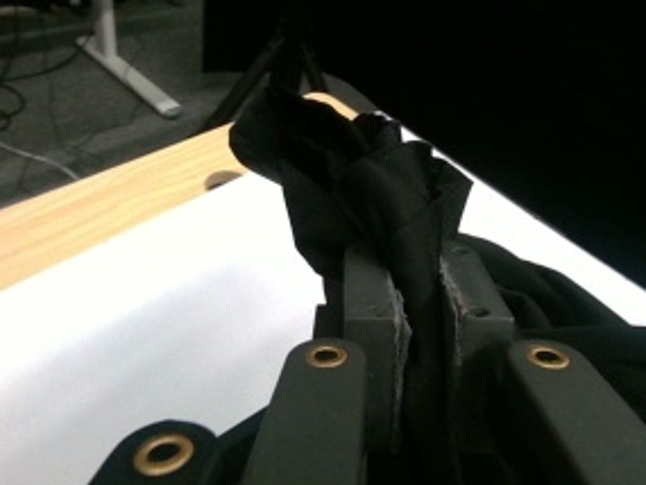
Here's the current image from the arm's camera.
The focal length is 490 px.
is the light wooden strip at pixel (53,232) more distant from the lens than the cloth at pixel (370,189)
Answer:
yep
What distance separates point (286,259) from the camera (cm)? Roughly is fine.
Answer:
47 centimeters
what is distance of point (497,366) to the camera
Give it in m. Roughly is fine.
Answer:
0.07 meters
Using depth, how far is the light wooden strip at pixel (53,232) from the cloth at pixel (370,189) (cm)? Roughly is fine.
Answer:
43 centimeters
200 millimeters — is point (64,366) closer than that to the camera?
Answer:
nope
